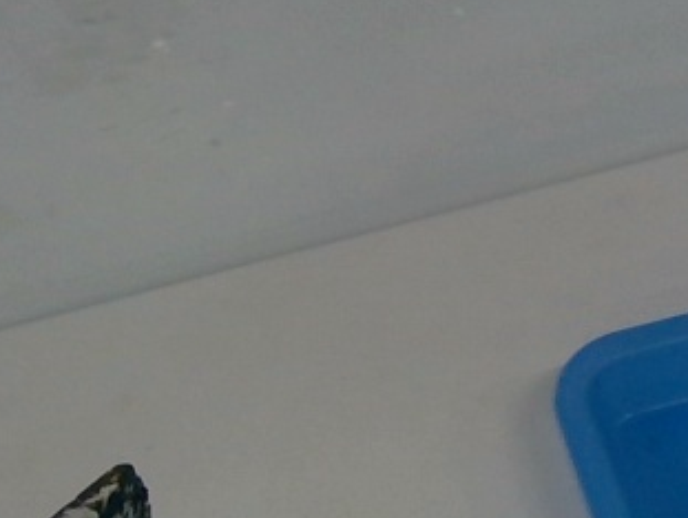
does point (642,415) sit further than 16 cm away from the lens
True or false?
True.
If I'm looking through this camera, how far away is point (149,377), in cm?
Its depth is about 45.6 cm.
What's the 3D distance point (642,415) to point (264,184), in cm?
They're about 24.4 cm apart.
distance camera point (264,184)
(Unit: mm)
I'd say 503 mm.
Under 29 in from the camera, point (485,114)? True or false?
True.
